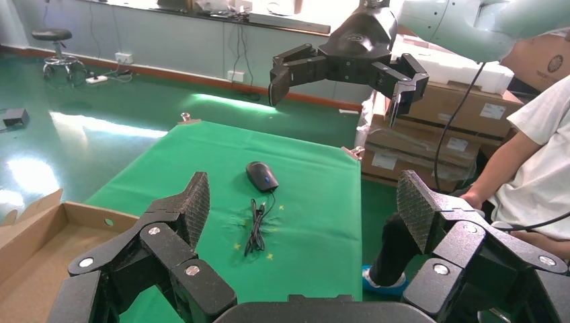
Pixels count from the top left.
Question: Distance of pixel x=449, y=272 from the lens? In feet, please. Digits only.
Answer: 0.3

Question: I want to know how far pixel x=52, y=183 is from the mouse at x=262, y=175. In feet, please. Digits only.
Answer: 5.7

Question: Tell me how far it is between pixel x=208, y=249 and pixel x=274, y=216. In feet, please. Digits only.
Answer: 0.5

